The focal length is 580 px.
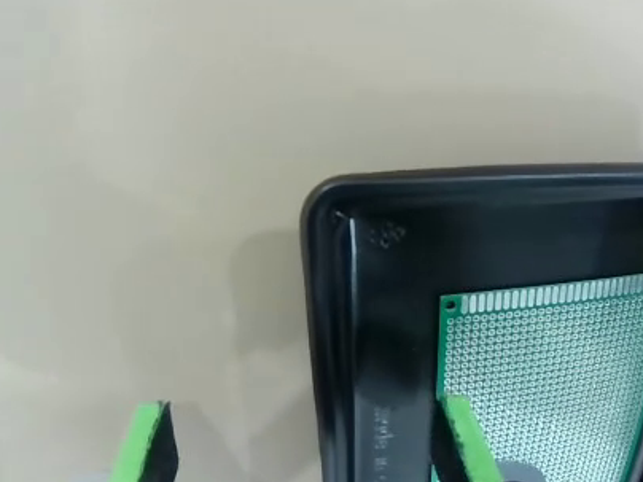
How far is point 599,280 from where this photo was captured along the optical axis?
0.516 feet

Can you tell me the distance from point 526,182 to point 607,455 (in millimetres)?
129

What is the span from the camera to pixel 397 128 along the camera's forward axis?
0.459 ft

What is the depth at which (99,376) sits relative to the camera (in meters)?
0.16

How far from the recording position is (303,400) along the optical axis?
16.4 cm

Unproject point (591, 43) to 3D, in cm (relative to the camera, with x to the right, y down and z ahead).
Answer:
(7.2, -5.2, 13.5)

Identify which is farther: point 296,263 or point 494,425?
point 494,425

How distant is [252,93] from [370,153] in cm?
3.3

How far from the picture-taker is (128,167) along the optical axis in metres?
0.14

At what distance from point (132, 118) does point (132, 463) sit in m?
0.08

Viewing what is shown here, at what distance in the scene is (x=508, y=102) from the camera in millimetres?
139

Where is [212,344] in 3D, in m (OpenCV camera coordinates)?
(-0.030, 0.029, 0.156)

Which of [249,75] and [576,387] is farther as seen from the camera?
[576,387]

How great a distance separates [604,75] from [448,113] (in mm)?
47

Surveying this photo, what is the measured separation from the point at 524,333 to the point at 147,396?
0.371 ft

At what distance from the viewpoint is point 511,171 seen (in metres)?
0.12

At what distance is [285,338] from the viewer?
0.16 metres

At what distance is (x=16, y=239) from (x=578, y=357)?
0.17 metres

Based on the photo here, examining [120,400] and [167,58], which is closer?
[167,58]

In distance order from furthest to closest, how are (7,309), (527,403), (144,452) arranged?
1. (527,403)
2. (7,309)
3. (144,452)

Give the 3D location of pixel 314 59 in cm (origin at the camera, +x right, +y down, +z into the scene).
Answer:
(-0.2, -4.3, 13.3)

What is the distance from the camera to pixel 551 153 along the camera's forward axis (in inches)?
5.70

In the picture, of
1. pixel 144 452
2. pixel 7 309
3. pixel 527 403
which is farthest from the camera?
pixel 527 403
